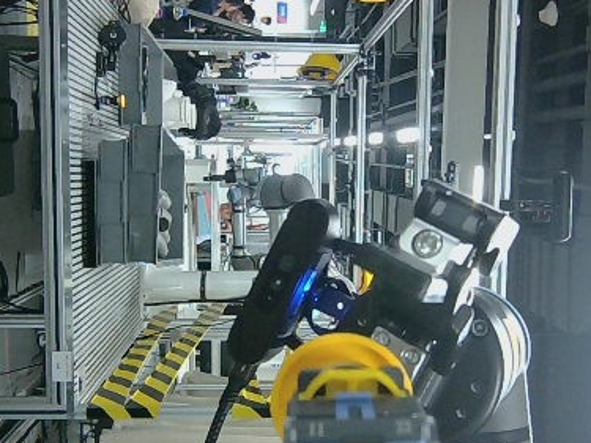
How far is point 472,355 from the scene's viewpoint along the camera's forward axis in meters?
0.365

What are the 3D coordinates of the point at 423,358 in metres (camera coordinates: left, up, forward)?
(-0.054, -0.058, 0.310)

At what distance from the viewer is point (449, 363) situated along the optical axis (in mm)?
296

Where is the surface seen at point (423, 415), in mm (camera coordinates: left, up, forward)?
(-26, -39, 146)

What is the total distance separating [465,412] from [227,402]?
5.29 inches

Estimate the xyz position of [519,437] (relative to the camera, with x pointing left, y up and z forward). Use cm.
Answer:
(-13.0, -12.6, 42.4)

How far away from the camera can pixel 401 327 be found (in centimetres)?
31.1

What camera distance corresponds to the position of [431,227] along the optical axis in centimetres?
31.2

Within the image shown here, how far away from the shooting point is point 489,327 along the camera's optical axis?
36.3cm

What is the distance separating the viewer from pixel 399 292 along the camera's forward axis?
0.313 meters

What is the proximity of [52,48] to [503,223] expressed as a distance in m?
1.626

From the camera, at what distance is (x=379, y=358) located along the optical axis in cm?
19.3

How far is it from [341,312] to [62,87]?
1.545 meters

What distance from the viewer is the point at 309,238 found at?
35.8cm

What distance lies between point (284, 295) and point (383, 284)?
2.47 inches

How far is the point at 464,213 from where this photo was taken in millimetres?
308
